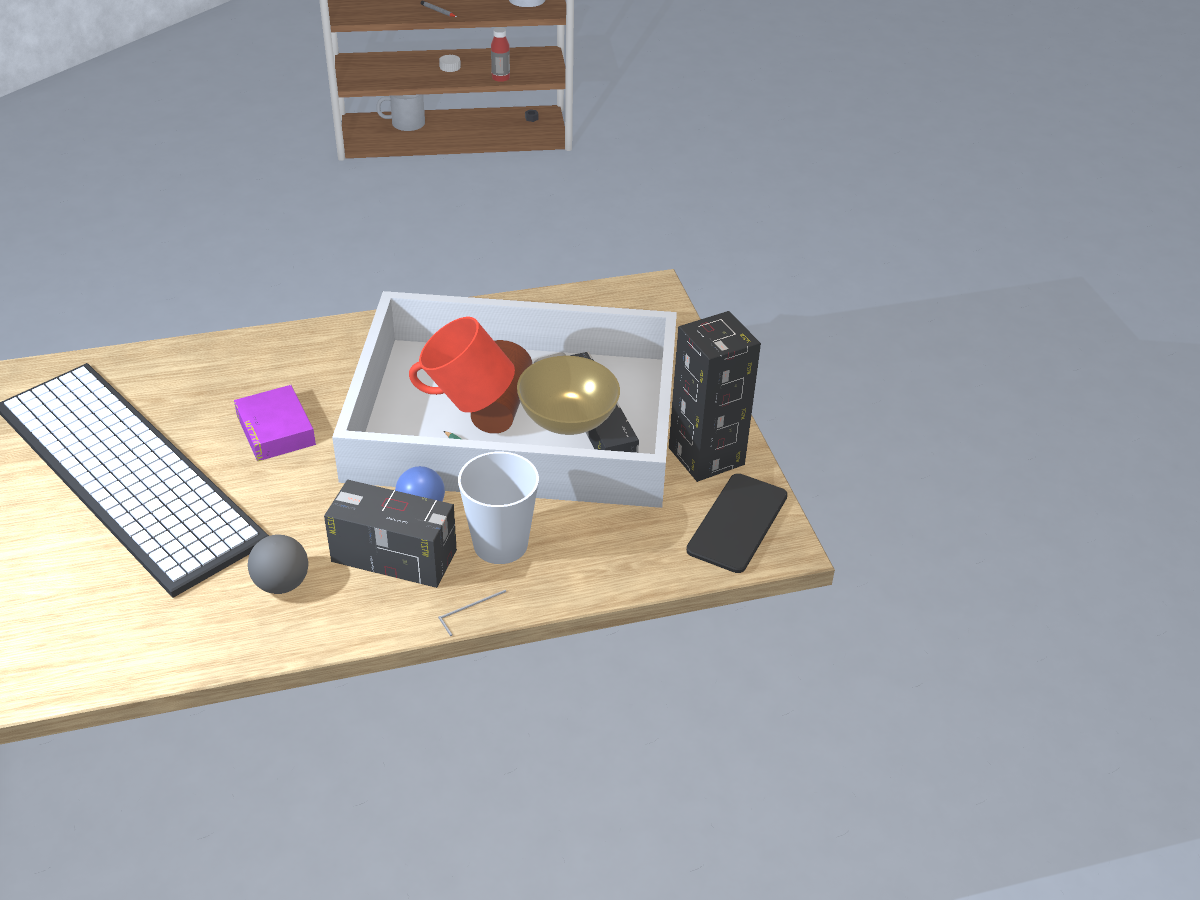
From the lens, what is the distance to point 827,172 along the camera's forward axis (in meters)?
3.42

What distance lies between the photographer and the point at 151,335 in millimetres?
2861

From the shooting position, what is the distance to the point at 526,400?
170.7 centimetres

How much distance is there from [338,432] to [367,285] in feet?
4.68

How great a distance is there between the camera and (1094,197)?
11.034 feet

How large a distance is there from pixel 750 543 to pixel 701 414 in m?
0.16

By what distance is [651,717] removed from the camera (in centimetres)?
216.9

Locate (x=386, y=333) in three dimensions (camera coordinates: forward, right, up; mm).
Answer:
(1833, -287, 157)

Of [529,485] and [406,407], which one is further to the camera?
[406,407]

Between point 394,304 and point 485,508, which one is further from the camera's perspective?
point 394,304

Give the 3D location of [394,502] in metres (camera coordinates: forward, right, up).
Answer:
(1.551, -0.234, -0.060)

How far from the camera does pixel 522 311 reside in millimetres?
1841

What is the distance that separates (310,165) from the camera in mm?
3380

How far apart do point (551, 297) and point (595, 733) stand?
68.9 cm

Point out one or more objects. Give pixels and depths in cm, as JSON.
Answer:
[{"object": "box", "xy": [391, 533], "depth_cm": 152.0}, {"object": "phone", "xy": [737, 523], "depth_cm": 163.8}]

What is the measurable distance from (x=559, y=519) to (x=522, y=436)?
0.506 feet

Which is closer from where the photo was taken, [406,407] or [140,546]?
[140,546]

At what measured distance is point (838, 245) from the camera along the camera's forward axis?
3.18m
